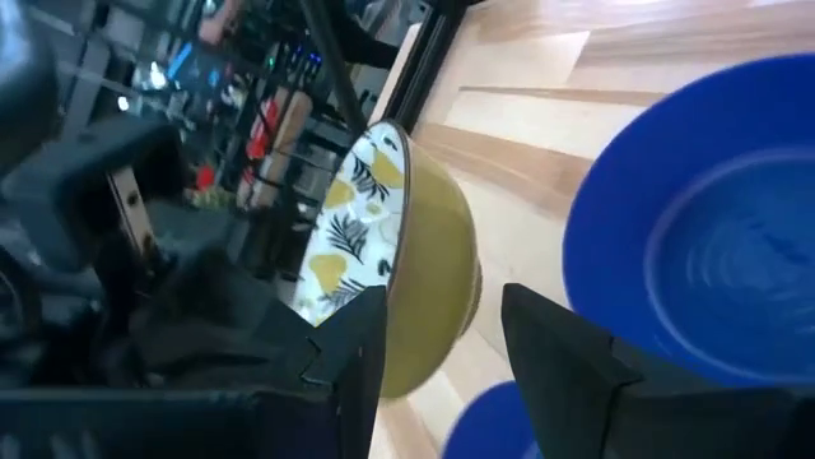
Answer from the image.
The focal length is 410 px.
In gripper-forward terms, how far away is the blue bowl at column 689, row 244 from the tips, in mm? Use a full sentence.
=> The gripper's remaining advance to be level with the blue bowl at column 689, row 244 is 77 mm.
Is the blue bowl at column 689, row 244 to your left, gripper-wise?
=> No
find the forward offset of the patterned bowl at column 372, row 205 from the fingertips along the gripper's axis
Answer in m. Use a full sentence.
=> The axial distance from the jaws to the patterned bowl at column 372, row 205 is 0.107 m.
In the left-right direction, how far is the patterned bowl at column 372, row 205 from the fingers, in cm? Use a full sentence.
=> To line the gripper up with the patterned bowl at column 372, row 205, it needs to move 3.0 cm to the left.
